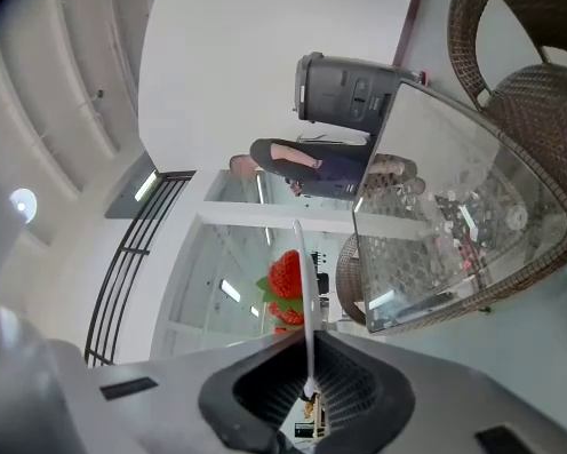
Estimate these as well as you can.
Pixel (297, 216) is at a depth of 2.07 m.
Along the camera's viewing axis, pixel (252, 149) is 1.32 m out.
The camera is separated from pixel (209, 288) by 2.90 m.
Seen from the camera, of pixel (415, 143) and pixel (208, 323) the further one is pixel (208, 323).
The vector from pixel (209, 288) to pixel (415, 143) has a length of 3.30 m.
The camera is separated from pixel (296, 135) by 2.07 m.
